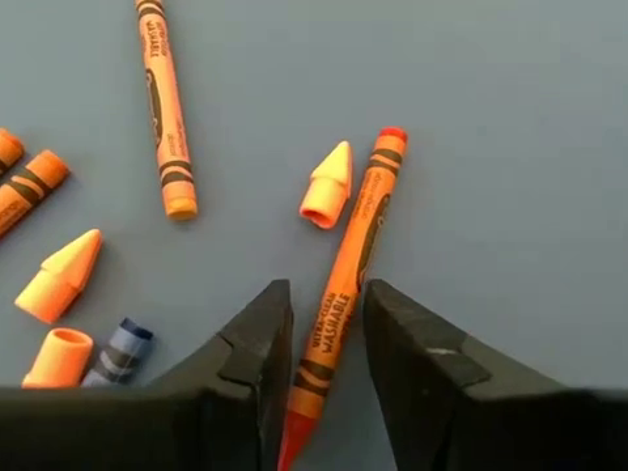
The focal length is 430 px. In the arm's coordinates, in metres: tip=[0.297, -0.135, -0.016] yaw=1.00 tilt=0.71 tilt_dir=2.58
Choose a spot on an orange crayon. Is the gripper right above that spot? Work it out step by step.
Orange crayon: pixel (343, 268)
Where the gripper would land: (326, 306)
Gap right in the image ~ 0.003 m
Gap up in the image ~ 0.009 m
Image right, in the arm's axes = (cos(yaw), sin(yaw)) = (cos(1.00), sin(1.00)) = (0.540, 0.841)
Image up, in the arm's axes = (-sin(yaw), cos(yaw)) = (-0.841, 0.540)
Move = gap right * image right + gap up * image up = 0.003 * (0.540, 0.841) + 0.009 * (-0.841, 0.540) = (-0.006, 0.007) m
New position = tip + move = (0.297, -0.135) + (-0.006, 0.007) = (0.291, -0.128) m
Distance to move = sqrt((-0.006)**2 + 0.007**2) = 0.009 m
Lined up (within 0.02 m)? 0.009 < 0.02, so yes
